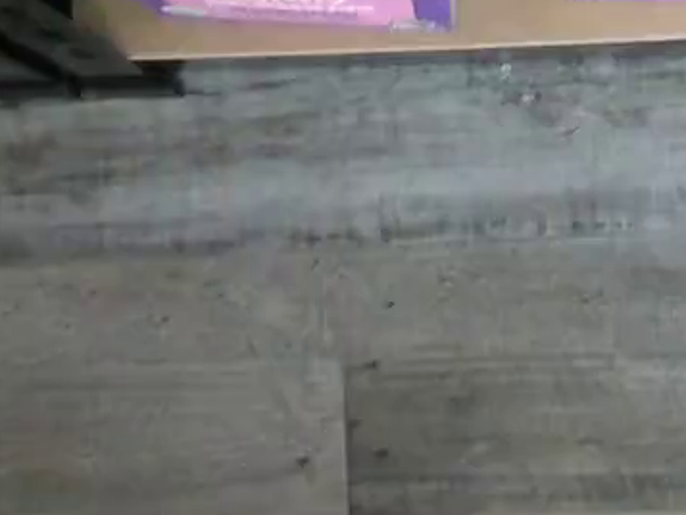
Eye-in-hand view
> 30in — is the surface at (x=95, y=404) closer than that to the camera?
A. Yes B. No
A
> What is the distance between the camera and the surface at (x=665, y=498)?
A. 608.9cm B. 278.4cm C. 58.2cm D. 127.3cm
C
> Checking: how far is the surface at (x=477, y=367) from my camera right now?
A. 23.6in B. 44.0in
A
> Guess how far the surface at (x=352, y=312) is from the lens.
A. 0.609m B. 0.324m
A
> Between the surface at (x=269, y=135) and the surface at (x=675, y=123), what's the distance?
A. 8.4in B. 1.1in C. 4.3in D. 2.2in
A
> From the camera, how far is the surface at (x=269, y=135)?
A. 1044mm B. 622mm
B
